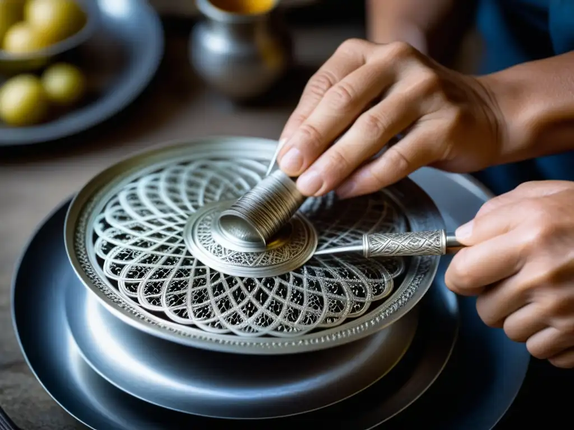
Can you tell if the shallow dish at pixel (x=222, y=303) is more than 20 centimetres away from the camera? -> Yes.
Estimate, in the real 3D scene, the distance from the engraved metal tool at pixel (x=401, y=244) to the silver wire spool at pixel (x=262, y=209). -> 8 centimetres.
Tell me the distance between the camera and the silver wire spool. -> 52 centimetres.
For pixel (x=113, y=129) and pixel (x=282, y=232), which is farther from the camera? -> Pixel (x=113, y=129).
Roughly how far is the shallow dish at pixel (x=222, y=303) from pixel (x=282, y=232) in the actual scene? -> 7 centimetres.
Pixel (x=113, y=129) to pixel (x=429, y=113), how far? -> 31 centimetres.
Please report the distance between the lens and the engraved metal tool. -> 51 centimetres.
